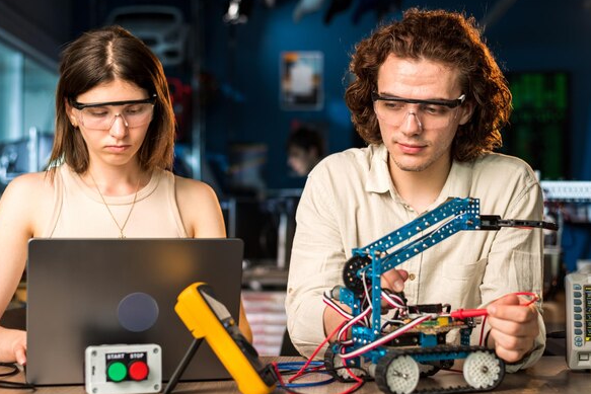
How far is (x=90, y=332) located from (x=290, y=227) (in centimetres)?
327

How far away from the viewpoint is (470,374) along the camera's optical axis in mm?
1327

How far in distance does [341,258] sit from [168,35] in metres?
5.29

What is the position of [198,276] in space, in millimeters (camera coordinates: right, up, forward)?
(-162, -132, 1355)

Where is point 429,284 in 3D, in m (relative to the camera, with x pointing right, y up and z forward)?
(0.30, -0.20, 1.84)

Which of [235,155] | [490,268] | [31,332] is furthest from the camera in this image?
[235,155]

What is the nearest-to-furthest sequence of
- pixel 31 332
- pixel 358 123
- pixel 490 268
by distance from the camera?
pixel 31 332
pixel 490 268
pixel 358 123

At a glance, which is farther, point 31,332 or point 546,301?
point 546,301

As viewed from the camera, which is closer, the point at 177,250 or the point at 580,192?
the point at 177,250

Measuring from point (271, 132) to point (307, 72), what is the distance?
586mm

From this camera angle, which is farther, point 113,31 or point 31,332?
point 113,31

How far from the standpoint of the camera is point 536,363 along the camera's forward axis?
1.62 meters

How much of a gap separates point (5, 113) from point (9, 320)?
406 centimetres

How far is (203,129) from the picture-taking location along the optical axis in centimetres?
683

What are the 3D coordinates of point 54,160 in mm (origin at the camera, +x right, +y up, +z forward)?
(-593, 90, 2001)

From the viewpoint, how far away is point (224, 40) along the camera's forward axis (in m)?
6.87

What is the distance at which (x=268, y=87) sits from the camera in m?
6.85

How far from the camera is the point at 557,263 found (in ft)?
10.4

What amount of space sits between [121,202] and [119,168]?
0.27 ft

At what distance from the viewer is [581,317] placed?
1526 mm

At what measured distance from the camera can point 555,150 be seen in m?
6.56

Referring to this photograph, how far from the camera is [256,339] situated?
13.1 ft

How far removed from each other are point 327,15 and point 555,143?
2.12 metres
